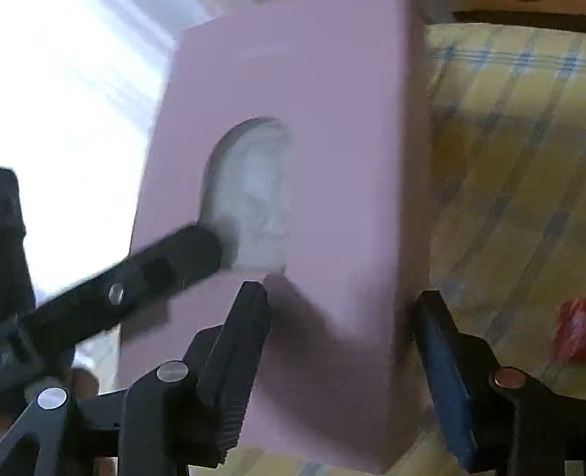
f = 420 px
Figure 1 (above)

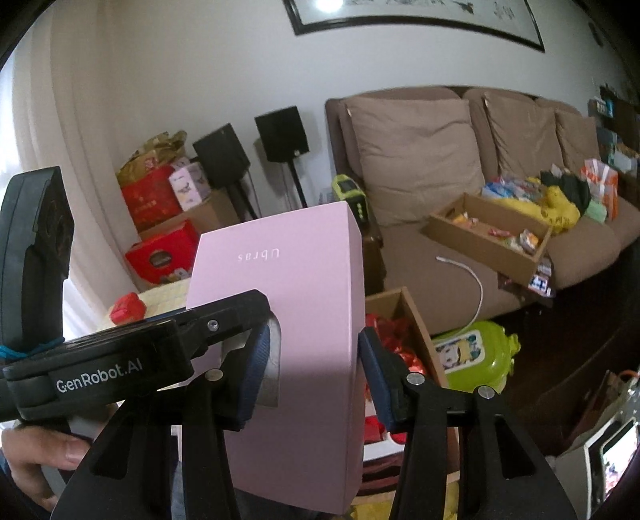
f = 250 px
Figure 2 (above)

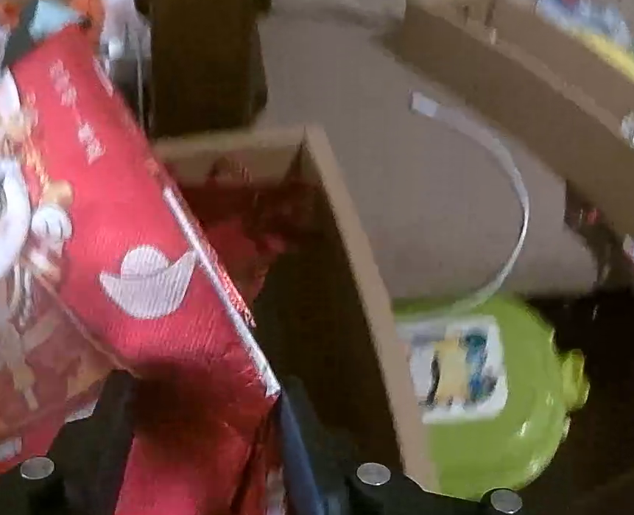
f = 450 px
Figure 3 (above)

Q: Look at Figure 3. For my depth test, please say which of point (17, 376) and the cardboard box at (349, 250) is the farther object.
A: the cardboard box at (349, 250)
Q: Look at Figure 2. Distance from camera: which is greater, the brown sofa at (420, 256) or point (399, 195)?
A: point (399, 195)
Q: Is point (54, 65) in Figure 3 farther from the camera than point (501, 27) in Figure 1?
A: no
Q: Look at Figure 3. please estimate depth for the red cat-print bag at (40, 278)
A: 12.0 cm
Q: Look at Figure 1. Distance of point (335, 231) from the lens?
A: 12.2 cm
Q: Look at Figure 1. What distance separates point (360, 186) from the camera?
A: 12.0 cm
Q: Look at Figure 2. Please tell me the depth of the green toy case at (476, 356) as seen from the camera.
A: 48.3 cm
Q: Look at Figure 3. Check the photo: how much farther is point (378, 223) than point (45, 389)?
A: 28.0 cm
